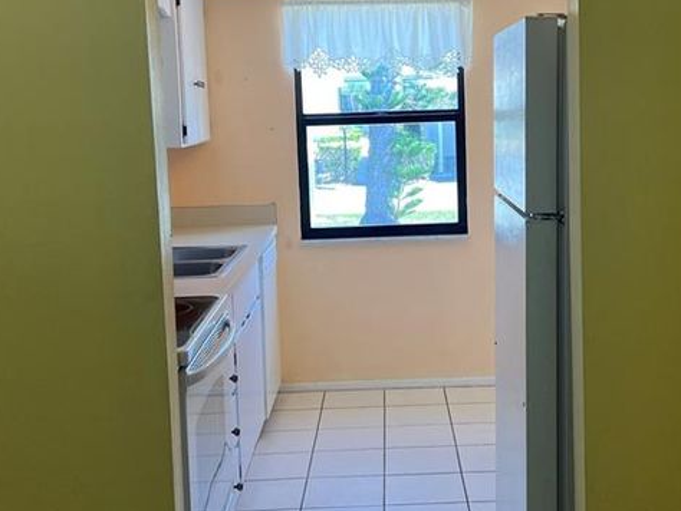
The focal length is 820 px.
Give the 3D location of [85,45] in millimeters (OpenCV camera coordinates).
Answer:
(-498, -416, 1634)

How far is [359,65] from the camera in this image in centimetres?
428

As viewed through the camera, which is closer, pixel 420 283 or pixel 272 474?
pixel 272 474

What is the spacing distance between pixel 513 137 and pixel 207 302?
1.25 m

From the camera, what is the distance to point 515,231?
209 centimetres

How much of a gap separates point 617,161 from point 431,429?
2.64 meters

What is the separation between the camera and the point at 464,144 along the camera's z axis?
4412 millimetres

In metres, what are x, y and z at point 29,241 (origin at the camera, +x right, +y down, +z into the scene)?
(-0.63, -0.03, 1.72)

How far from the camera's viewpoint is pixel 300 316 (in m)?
4.64

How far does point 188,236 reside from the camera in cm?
426

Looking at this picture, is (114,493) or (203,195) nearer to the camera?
(114,493)

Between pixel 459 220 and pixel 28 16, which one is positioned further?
pixel 459 220

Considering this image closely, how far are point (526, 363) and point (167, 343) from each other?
0.86 m

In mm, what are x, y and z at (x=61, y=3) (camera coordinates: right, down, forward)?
(-543, -495, 1625)

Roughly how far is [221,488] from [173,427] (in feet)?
3.44

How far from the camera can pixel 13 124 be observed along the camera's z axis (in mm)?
1675

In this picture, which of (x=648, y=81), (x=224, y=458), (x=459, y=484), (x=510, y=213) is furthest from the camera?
(x=459, y=484)

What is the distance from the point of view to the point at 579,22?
157cm

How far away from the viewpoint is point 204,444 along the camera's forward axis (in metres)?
2.49

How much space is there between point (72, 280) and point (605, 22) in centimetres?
119

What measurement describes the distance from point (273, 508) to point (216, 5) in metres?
2.55

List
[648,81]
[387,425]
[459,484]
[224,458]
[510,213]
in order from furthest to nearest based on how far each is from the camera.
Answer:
1. [387,425]
2. [459,484]
3. [224,458]
4. [510,213]
5. [648,81]

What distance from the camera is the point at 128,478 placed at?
70.7 inches
